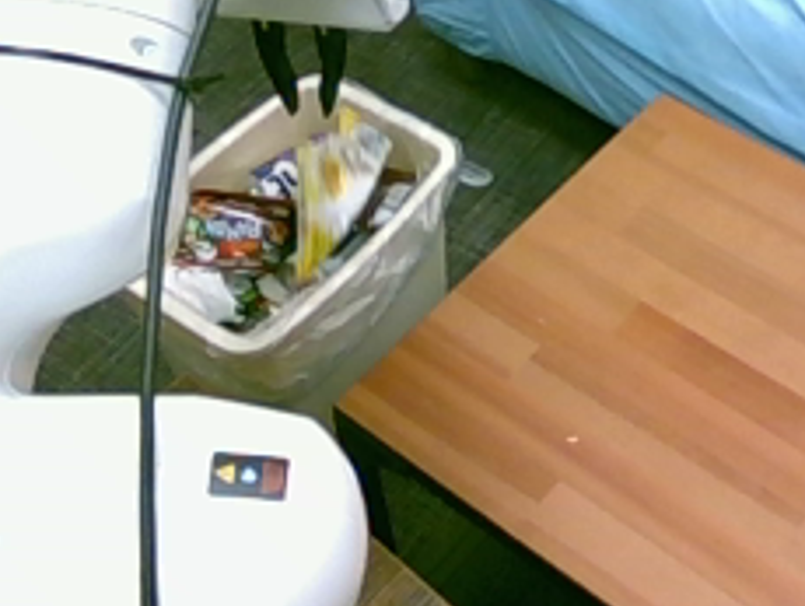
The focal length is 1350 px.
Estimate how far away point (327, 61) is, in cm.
120.0
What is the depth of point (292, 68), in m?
1.217
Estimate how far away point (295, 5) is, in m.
1.169
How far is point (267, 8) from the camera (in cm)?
118.0
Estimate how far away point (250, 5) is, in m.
1.183
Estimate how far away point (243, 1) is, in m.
1.184
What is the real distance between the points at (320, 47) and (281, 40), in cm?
3.7
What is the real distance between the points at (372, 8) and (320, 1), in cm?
4.9
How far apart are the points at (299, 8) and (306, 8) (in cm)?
0.7
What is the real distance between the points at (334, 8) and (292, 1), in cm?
3.9
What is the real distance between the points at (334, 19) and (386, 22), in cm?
4.9
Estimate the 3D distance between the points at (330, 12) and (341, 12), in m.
0.010
